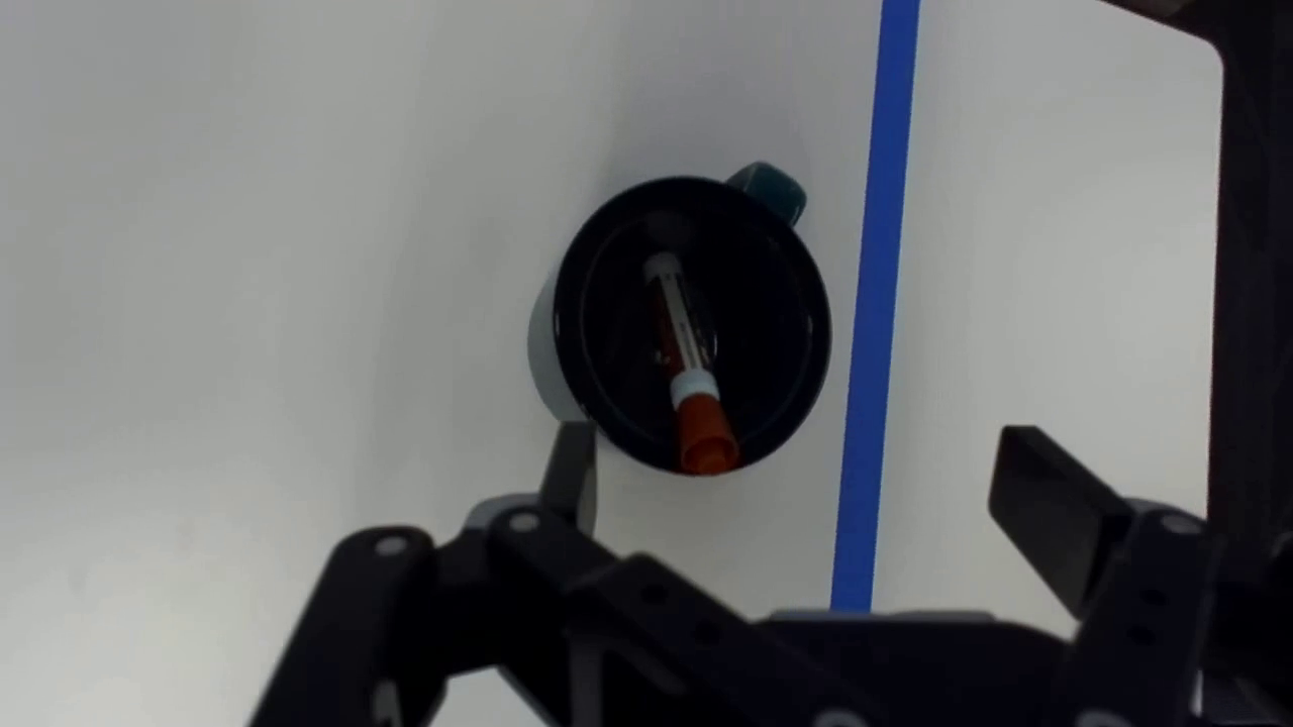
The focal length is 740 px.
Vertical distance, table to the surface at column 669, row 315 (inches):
2.0
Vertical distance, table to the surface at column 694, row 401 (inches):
3.5
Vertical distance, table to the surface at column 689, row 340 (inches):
2.6
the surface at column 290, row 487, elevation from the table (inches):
0.0
